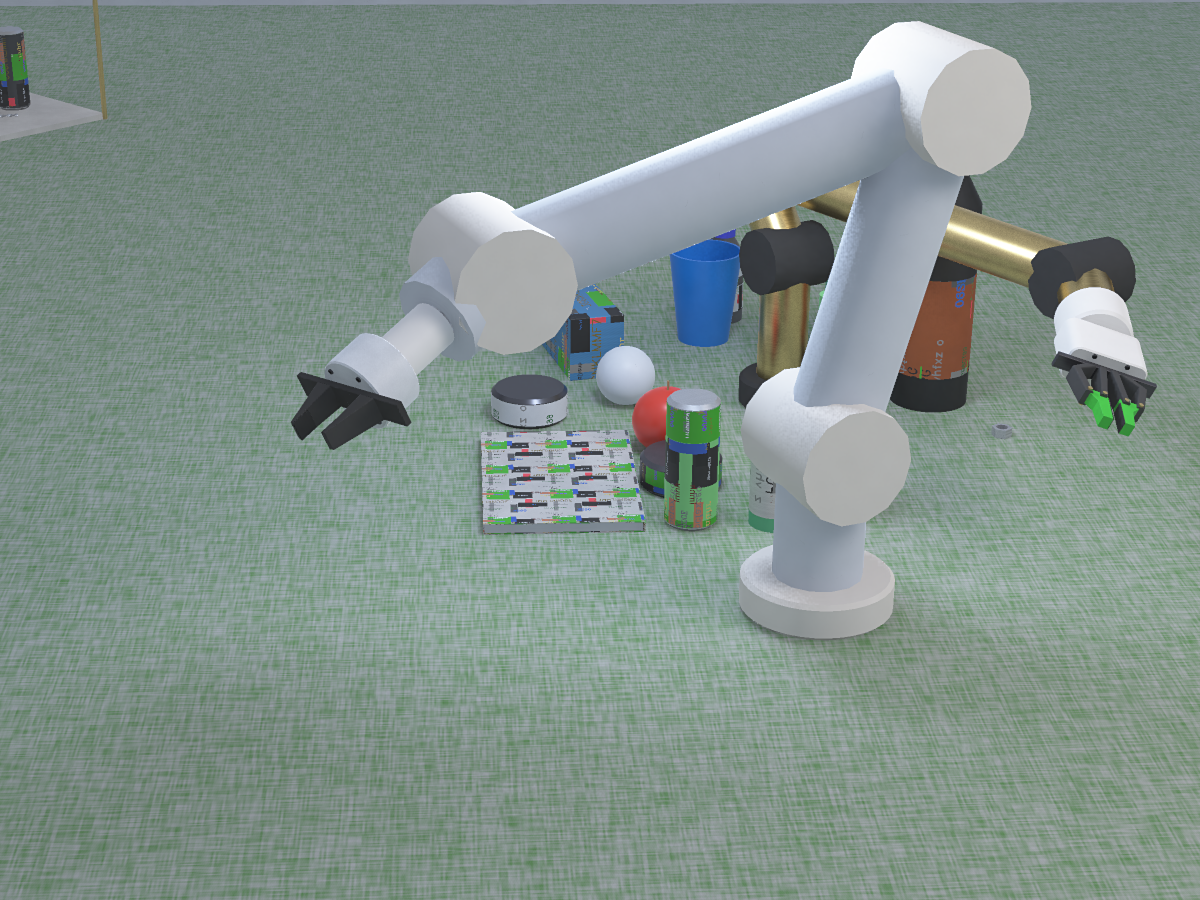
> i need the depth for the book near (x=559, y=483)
2.14 m
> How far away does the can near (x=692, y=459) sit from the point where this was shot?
2.03 m
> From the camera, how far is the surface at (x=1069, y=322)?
1.99 m
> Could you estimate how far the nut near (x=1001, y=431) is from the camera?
2.29 m
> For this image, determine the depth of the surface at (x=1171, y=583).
1.97 m
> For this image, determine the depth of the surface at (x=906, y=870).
1.53 m
